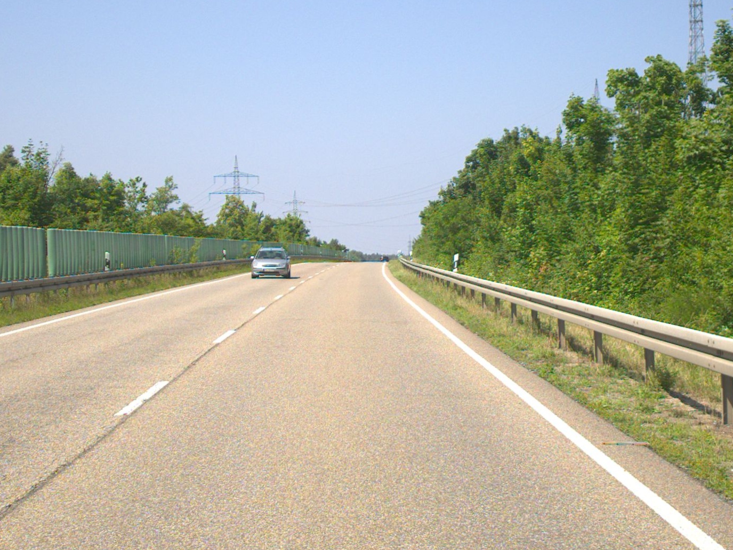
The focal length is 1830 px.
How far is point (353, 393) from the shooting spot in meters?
18.8

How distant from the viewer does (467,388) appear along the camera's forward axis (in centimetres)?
1966

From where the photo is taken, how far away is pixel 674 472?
1250cm

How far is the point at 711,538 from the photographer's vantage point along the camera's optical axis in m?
9.65

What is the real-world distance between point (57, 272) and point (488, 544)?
35.9m

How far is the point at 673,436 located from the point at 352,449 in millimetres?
3002

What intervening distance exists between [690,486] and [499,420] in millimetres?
4266

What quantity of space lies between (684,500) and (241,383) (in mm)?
9027

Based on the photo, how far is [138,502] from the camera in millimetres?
10634

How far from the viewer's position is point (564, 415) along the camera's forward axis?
1637cm

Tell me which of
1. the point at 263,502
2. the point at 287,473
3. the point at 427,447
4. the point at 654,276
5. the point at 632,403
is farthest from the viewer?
the point at 654,276

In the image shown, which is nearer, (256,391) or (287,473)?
(287,473)

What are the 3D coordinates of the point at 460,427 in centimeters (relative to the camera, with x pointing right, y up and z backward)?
(79, -127, -1541)

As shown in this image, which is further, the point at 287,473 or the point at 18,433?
the point at 18,433

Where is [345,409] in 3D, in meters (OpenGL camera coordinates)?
(-0.19, -1.23, -16.77)

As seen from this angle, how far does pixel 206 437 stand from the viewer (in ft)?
46.9

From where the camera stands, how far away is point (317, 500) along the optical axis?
10.9 m

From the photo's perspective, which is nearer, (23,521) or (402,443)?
(23,521)

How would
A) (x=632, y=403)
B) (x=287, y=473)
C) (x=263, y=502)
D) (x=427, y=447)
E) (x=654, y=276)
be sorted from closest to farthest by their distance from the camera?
(x=263, y=502) < (x=287, y=473) < (x=427, y=447) < (x=632, y=403) < (x=654, y=276)

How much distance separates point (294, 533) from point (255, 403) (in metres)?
7.59

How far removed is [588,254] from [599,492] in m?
41.2

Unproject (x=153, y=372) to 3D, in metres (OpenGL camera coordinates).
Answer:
(-2.47, -1.12, -21.18)

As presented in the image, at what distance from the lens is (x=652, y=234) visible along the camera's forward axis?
4167 cm
